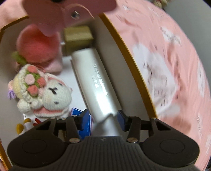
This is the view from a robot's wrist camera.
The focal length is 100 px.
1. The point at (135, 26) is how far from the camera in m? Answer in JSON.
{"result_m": 0.327}
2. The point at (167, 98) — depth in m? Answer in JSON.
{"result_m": 0.247}
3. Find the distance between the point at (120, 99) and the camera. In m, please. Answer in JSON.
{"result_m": 0.218}
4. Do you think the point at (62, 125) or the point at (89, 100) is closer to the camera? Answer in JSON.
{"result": "point at (62, 125)"}
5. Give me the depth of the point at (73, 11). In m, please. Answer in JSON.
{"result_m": 0.089}
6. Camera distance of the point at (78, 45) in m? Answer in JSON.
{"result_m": 0.214}
